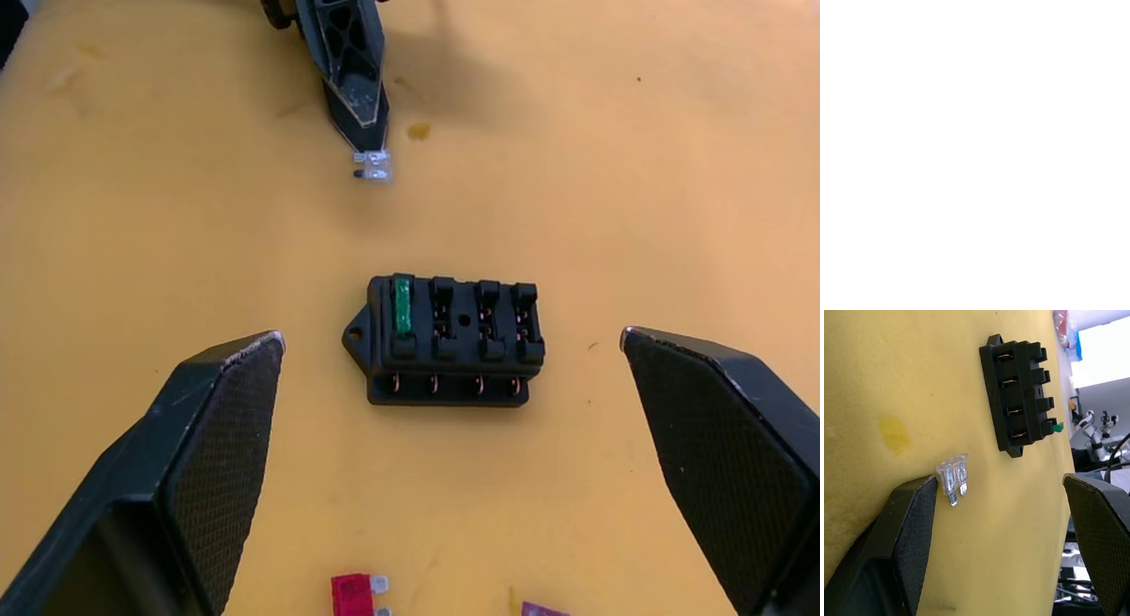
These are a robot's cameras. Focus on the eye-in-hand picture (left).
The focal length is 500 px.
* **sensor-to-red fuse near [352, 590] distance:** 0.161 m
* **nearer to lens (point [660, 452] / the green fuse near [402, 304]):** Point [660, 452]
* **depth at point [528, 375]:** 0.195 m
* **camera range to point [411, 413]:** 0.199 m
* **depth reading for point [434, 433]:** 0.199 m
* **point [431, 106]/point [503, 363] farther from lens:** Point [431, 106]
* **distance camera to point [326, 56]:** 0.228 m
